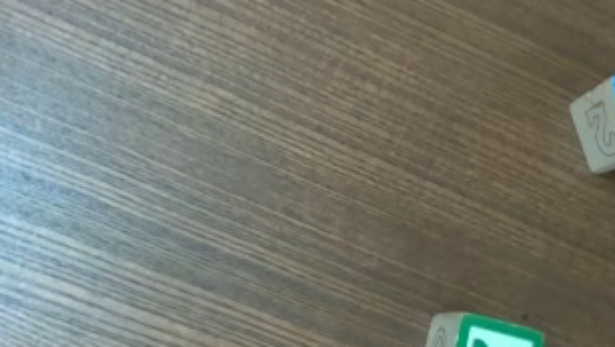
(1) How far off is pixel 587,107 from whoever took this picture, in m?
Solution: 0.254 m
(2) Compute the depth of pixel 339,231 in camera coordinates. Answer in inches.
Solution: 9.4 in
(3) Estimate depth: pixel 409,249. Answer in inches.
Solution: 9.5 in
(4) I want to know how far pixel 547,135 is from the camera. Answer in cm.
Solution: 26.0 cm
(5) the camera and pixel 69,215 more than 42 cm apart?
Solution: no
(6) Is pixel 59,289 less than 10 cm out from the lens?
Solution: no
